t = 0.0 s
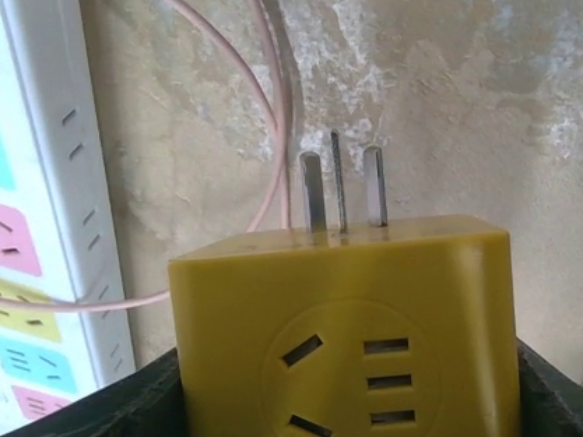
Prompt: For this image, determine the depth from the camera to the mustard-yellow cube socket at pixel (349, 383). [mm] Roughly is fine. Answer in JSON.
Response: {"answer_mm": 100}

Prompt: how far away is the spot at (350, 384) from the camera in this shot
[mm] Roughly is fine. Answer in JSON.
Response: {"answer_mm": 100}

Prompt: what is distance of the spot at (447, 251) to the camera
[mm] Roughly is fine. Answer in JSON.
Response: {"answer_mm": 97}

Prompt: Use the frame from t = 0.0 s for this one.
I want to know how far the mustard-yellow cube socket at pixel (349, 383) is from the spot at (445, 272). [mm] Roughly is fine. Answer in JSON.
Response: {"answer_mm": 25}

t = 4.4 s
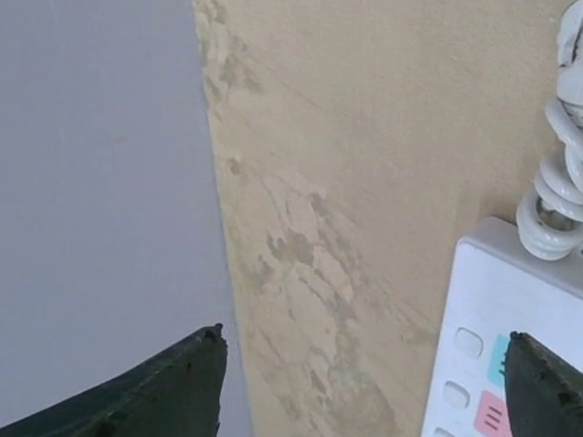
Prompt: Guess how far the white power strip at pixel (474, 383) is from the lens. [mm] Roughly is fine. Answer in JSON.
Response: {"answer_mm": 308}

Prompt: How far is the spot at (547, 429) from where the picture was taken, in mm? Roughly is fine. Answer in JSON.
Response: {"answer_mm": 100}

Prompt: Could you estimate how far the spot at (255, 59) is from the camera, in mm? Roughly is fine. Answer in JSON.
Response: {"answer_mm": 377}

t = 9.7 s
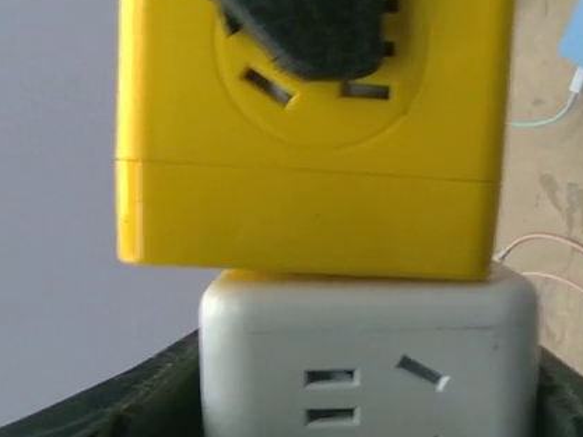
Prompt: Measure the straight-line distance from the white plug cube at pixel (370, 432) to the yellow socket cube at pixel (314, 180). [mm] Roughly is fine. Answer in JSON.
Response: {"answer_mm": 42}

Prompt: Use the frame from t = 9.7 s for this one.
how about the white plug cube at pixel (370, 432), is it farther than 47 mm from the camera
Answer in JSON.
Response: {"answer": true}

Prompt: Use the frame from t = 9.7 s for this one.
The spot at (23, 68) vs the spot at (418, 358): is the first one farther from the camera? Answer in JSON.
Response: {"answer": true}

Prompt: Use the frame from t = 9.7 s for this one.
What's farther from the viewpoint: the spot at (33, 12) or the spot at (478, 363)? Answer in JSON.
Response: {"answer": "spot at (33, 12)"}

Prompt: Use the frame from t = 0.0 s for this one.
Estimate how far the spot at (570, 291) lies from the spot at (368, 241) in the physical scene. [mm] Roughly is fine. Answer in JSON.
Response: {"answer_mm": 146}

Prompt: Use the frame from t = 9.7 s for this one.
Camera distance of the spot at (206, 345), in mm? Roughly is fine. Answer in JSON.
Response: {"answer_mm": 100}

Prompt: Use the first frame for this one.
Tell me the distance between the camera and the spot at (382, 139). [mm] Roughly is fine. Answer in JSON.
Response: {"answer_mm": 199}

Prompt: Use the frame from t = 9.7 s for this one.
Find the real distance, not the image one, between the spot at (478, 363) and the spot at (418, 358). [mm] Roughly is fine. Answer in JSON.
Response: {"answer_mm": 10}

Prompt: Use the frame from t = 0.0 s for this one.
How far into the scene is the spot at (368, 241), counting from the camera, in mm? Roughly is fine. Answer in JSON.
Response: {"answer_mm": 104}

